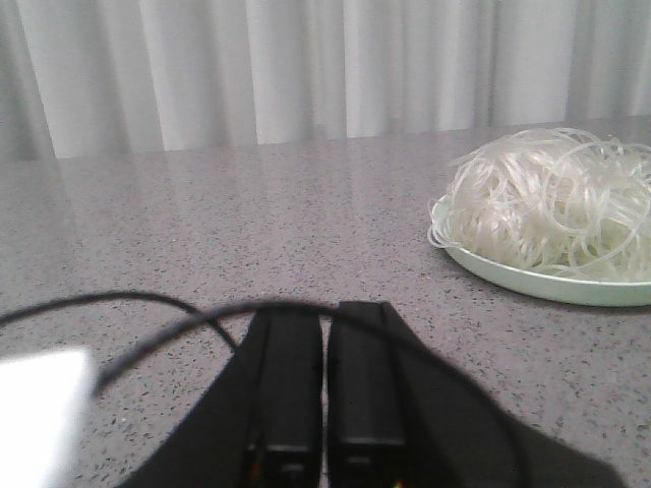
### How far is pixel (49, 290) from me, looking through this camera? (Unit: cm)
34.3 cm

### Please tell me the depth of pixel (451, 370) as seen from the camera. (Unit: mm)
83 mm

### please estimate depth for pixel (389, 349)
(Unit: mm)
95 mm

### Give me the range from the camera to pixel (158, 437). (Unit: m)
0.212 m

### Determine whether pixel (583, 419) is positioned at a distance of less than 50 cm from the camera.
Yes

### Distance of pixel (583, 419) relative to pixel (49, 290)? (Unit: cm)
32.6 cm

